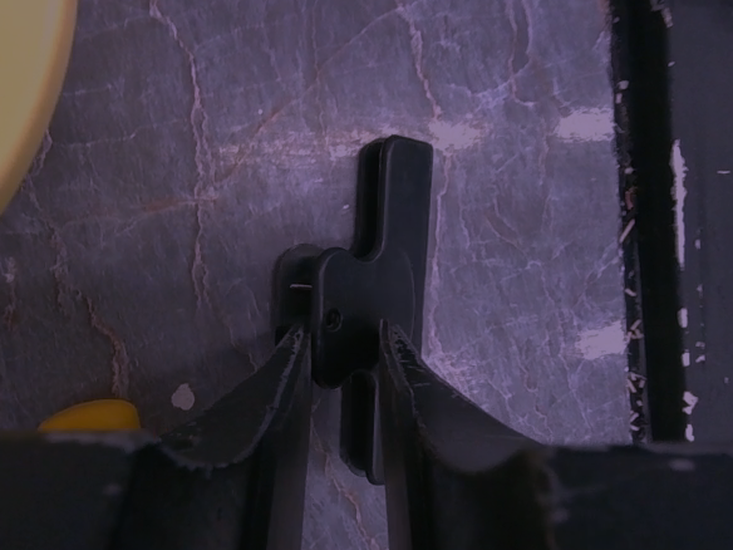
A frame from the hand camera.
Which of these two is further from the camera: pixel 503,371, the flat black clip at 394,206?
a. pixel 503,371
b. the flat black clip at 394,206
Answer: a. pixel 503,371
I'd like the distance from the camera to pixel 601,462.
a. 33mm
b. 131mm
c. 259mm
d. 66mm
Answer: a. 33mm
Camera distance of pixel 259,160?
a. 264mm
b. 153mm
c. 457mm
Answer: b. 153mm
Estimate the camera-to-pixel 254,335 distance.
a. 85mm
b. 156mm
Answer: b. 156mm
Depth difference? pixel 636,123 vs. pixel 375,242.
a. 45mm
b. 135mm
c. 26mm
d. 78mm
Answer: a. 45mm
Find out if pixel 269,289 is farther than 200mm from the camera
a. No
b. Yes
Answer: a. No
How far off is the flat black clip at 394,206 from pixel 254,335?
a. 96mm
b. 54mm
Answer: b. 54mm
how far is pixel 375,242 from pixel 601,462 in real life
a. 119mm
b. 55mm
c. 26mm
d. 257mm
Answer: a. 119mm
